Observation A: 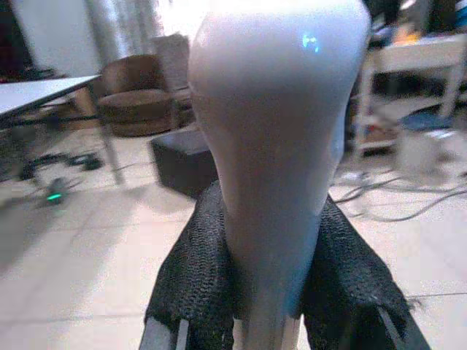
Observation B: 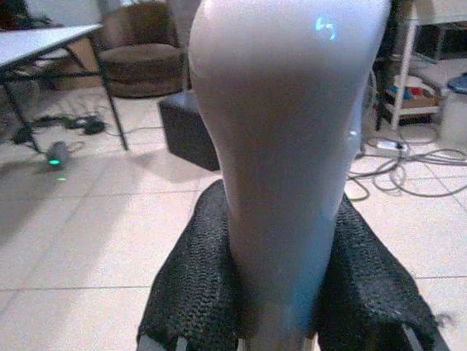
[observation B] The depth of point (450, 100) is 143 cm.
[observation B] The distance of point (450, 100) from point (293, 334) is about 168 cm.
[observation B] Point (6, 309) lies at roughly 100 cm from the camera.
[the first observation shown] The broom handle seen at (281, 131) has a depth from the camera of 7 cm.
